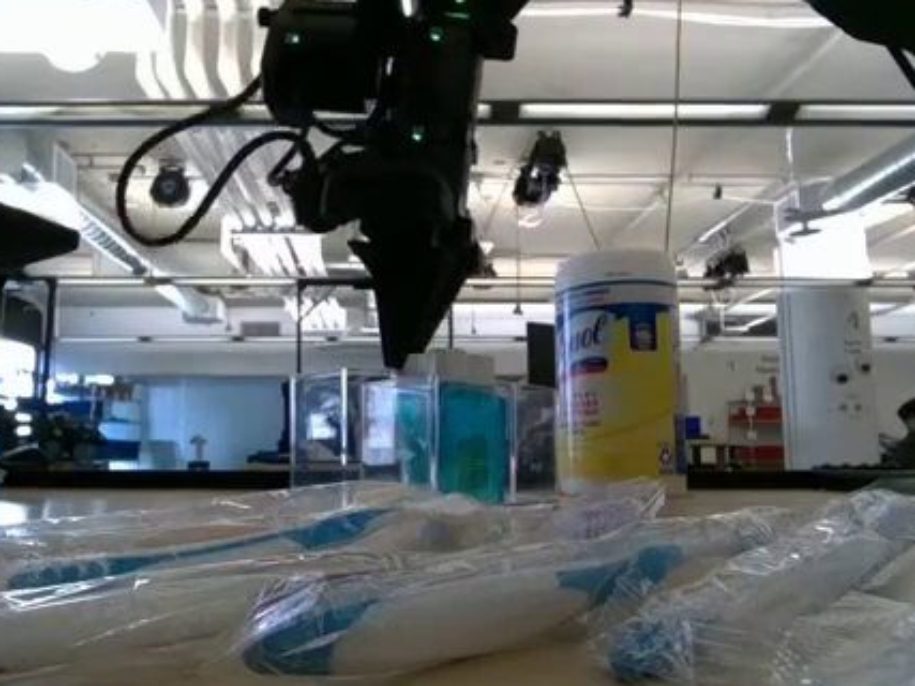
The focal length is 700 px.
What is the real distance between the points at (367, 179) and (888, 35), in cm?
34.0
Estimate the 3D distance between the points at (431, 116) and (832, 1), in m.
0.26
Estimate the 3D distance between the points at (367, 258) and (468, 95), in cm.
11.6
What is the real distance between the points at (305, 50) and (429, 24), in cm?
7.5
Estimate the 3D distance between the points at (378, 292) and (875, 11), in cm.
34.1
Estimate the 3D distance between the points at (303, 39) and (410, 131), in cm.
8.6
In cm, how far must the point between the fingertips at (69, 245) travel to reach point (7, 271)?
4.2
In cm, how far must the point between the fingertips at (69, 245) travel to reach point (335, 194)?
16.0
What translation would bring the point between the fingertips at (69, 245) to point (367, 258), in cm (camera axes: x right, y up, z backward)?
16.8, -0.6, -1.0
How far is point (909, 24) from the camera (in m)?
0.41
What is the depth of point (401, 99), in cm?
41.3
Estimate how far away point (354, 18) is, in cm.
42.0
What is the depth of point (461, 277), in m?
0.46
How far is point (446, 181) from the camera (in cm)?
41.1
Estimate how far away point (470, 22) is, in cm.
41.0
